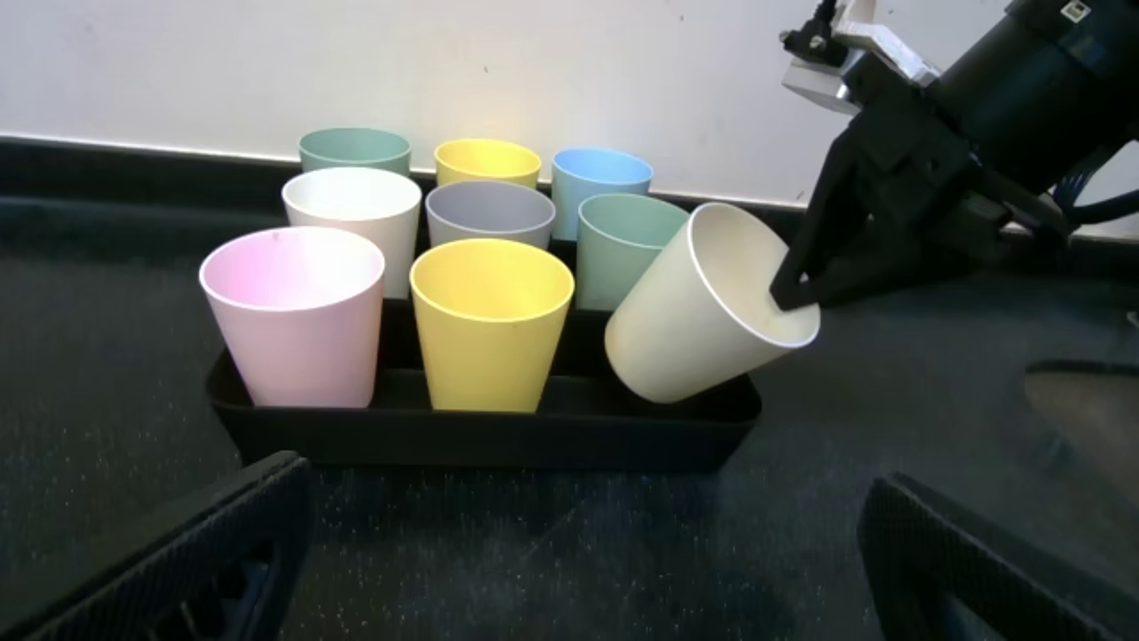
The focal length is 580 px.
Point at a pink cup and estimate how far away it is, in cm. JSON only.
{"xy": [292, 312], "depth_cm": 23.5}
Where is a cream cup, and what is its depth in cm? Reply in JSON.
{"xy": [693, 312], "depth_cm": 24.9}
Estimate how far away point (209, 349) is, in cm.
34.0
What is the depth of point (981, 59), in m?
0.193
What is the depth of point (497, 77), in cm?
45.0
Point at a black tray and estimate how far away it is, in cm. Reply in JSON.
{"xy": [481, 437], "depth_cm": 27.6}
